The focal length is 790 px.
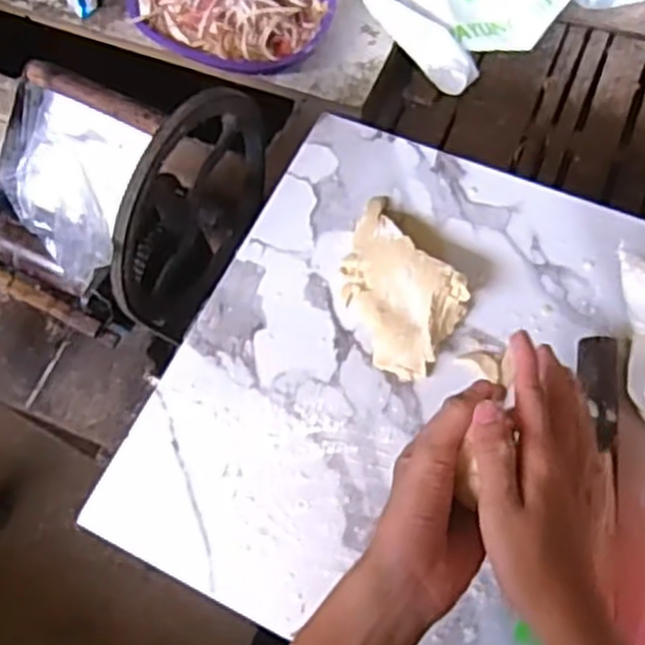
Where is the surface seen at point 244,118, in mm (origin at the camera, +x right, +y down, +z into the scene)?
(-83, -218, 831)

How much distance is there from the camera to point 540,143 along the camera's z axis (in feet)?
4.252

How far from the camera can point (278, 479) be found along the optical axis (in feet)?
2.326

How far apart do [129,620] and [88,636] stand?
0.262ft

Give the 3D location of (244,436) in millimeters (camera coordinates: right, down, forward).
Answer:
(-71, 104, 727)

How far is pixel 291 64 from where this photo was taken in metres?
1.118

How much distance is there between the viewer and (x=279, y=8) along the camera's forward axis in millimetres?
1102

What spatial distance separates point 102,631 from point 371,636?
129.7 cm

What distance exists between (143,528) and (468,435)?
0.356 metres

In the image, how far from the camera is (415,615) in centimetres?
43.0

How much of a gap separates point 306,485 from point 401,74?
0.845 meters

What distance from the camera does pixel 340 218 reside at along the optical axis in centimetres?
81.6

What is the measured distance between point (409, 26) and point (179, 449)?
71.2 cm

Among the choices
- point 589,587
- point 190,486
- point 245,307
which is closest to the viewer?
point 589,587

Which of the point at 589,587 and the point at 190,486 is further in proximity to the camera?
the point at 190,486

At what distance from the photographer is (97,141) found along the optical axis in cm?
83.0

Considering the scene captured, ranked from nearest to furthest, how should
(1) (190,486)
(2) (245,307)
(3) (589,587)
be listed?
(3) (589,587) < (1) (190,486) < (2) (245,307)

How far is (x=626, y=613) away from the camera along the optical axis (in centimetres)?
62.2

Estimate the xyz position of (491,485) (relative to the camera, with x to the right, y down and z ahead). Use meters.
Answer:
(0.095, 0.091, 0.441)

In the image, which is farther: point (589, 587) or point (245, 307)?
point (245, 307)

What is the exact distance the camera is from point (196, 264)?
0.944 m
